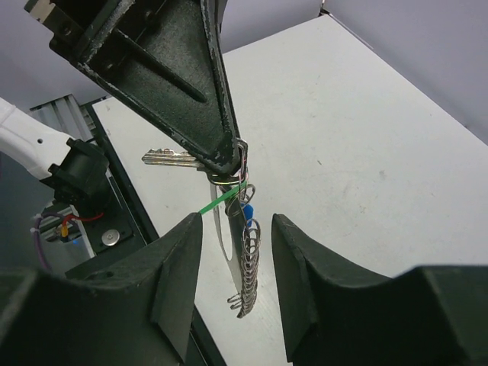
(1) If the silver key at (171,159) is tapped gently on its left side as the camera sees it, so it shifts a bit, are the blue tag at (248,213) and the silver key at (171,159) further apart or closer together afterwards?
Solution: Closer together.
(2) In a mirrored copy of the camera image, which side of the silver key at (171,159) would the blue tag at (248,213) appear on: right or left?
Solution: Left.
